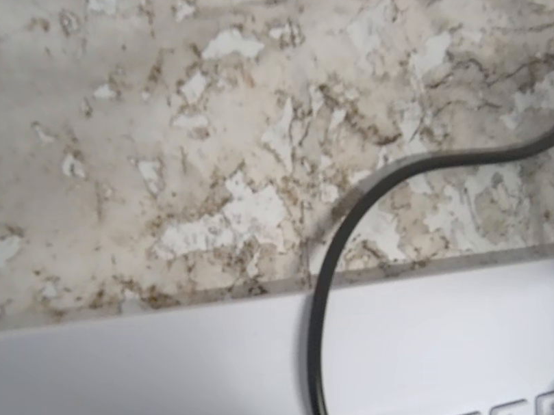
So how far away from us is the spot at (433,25) in this picture?
a: 119 millimetres
b: 216 millimetres
a: 119 millimetres
Say the depth of the spot at (384,86).
a: 366 millimetres
b: 203 millimetres
c: 63 millimetres
d: 113 millimetres
d: 113 millimetres
Which one is deeper in the image, the spot at (16,195) or the spot at (388,262)?
a: the spot at (388,262)
b: the spot at (16,195)
a: the spot at (388,262)
Give me the depth of the spot at (398,345).
a: 156 millimetres
b: 232 millimetres
c: 105 millimetres
d: 70 millimetres
c: 105 millimetres
